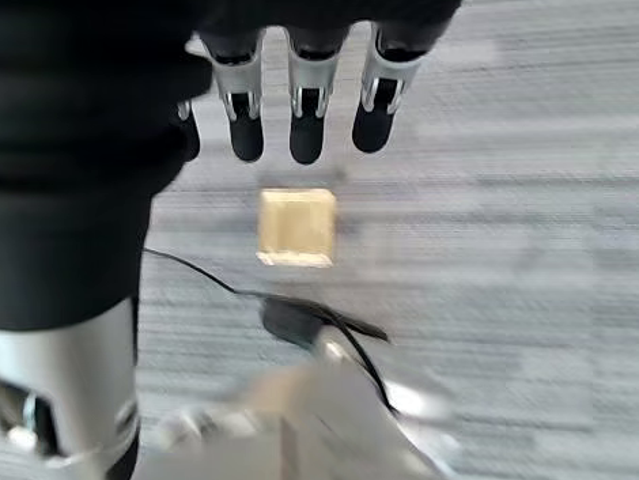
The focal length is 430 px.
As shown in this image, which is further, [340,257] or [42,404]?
[340,257]

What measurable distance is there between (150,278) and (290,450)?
482 mm

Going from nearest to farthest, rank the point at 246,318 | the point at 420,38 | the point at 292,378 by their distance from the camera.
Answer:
the point at 420,38 < the point at 292,378 < the point at 246,318

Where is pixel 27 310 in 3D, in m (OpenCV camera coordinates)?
(-0.041, 0.010, 0.055)

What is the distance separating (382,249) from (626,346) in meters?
0.322

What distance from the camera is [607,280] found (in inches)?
23.43

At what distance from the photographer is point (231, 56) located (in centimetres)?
12.9

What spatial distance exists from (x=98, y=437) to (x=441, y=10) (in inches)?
4.16

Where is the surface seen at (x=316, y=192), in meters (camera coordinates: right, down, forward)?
(-0.006, -0.064, 0.583)

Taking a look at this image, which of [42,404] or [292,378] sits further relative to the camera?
[292,378]

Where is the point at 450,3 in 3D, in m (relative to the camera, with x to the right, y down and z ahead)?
(0.026, -0.048, 0.093)

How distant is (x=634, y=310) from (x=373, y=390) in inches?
16.33

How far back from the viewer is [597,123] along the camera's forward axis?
23.91 inches

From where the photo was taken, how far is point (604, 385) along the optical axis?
0.587m

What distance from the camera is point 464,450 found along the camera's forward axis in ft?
1.933

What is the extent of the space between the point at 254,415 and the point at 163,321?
1.434 feet

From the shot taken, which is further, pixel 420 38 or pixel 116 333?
pixel 420 38

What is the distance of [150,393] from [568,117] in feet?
2.237

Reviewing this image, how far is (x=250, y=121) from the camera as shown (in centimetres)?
17.4

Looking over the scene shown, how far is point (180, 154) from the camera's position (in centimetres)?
6.4

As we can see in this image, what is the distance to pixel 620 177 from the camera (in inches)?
23.67

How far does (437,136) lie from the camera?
619 millimetres

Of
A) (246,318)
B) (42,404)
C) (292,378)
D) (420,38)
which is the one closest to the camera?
(42,404)
